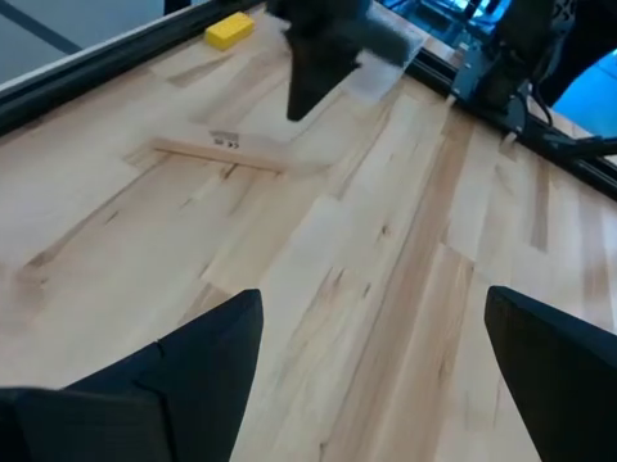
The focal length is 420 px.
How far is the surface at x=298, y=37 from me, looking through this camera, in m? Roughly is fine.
roughly 0.35 m

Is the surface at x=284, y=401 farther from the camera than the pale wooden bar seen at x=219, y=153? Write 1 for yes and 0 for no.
0

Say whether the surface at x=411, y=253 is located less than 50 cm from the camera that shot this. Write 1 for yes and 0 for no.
1

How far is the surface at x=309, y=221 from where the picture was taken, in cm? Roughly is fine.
roughly 38 cm

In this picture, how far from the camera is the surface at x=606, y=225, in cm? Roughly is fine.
roughly 56 cm

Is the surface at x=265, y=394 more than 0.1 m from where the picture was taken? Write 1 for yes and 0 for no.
1

